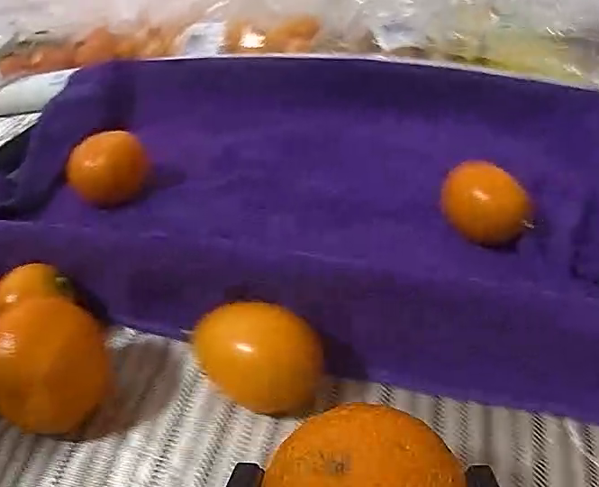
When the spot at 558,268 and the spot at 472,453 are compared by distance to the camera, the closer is the spot at 472,453.
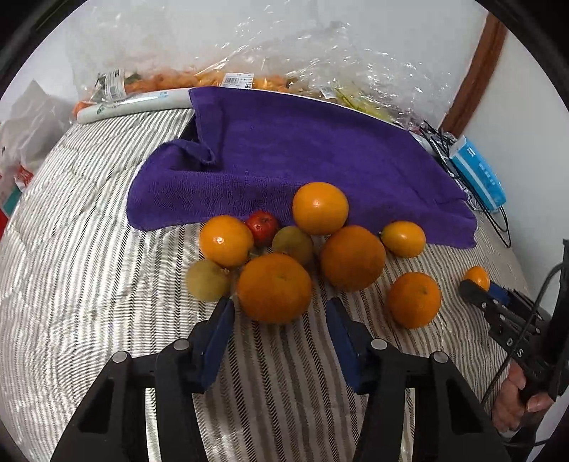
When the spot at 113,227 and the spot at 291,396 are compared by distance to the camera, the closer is the spot at 291,396.
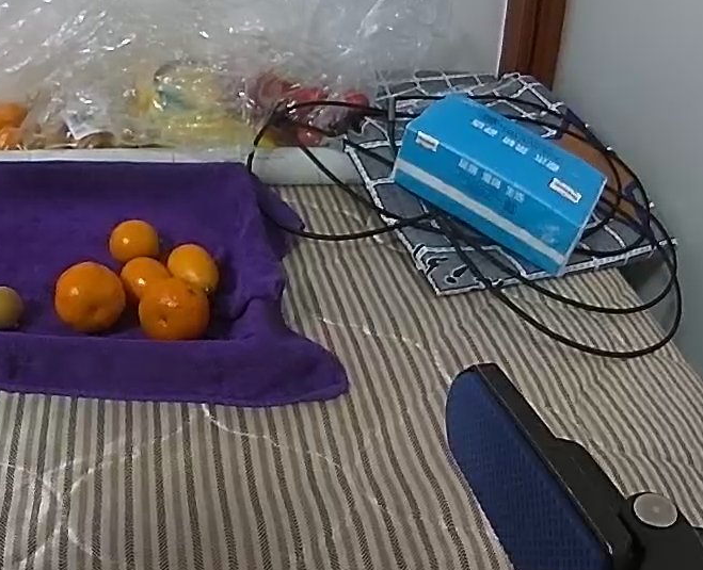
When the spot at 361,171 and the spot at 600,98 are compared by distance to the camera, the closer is the spot at 361,171.
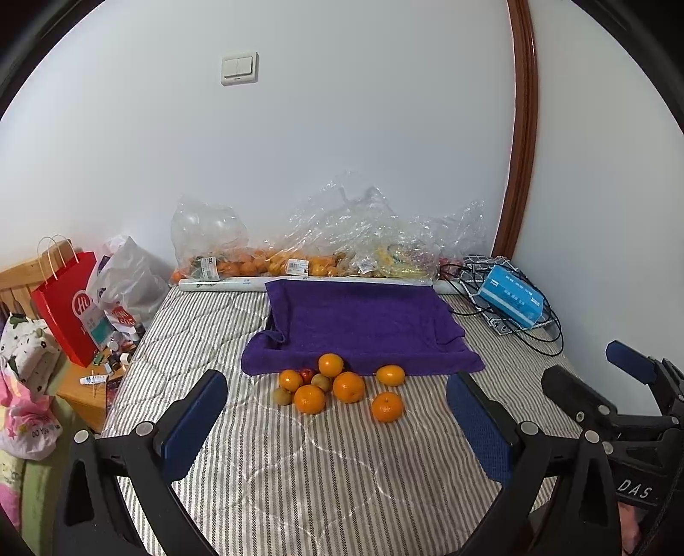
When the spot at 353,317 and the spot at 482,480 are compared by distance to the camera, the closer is the spot at 482,480.
